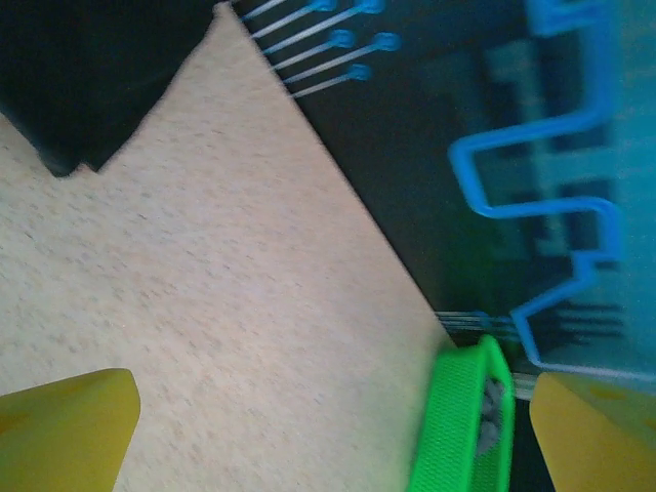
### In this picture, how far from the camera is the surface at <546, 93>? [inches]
14.3 in

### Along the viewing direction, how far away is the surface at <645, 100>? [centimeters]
34.2 cm

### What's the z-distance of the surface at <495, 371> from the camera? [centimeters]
77.6 cm

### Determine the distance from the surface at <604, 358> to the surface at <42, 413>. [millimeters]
857 mm

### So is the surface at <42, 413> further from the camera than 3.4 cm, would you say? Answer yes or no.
yes

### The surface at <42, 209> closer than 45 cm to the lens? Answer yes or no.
yes

